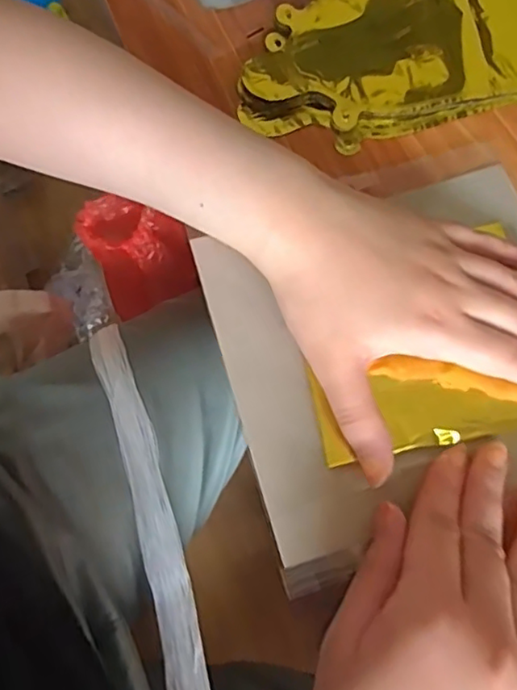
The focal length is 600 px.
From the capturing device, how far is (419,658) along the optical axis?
0.744 feet

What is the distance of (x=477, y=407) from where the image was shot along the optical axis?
11.86 inches

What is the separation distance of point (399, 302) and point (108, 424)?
304 millimetres

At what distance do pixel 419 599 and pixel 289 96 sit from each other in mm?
273

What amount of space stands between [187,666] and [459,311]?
1.105ft

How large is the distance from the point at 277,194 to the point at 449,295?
3.70 inches

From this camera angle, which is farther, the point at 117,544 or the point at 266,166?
the point at 117,544

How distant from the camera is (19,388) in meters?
0.514

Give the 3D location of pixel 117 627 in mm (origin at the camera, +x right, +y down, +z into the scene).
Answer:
(-100, 193, 457)

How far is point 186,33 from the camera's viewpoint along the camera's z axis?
370mm

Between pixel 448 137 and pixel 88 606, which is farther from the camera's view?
pixel 88 606

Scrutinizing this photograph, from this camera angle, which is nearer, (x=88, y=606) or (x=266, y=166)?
(x=266, y=166)

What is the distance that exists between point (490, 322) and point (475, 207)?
87 mm

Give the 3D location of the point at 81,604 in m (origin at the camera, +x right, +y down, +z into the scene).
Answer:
(-0.124, 0.177, 0.451)

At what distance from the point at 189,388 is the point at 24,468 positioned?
14.5 centimetres

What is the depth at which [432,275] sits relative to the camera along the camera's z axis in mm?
284

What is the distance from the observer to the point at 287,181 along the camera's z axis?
0.892 ft

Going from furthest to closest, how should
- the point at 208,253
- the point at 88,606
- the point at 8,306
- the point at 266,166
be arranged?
the point at 8,306 > the point at 88,606 > the point at 208,253 > the point at 266,166

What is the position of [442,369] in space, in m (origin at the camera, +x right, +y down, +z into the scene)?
(0.090, 0.010, 0.305)

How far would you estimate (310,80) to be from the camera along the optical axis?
0.356 m

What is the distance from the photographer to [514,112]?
363mm

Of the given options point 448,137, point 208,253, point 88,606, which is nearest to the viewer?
point 208,253

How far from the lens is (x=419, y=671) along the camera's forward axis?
0.740 ft
